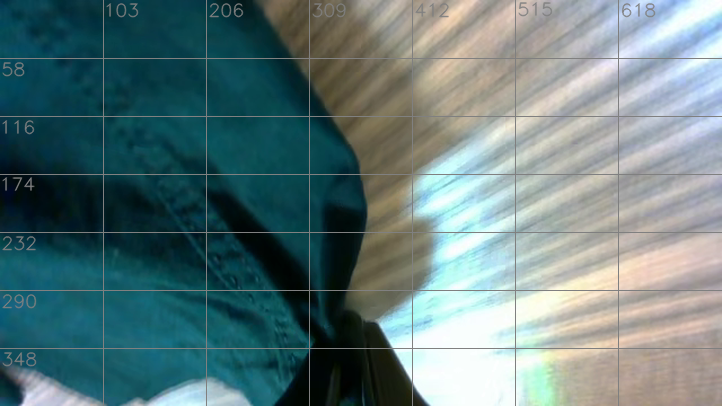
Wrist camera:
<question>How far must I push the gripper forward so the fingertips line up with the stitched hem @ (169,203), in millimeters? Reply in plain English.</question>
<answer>Only counting the approach direction, the stitched hem @ (169,203) is forward of the fingertip plane by 32 millimetres.</answer>
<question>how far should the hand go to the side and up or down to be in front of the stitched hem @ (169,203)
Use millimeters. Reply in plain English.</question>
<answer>The in-plane displacement between the gripper axis and the stitched hem @ (169,203) amounts to 59 millimetres to the left and 23 millimetres up.</answer>
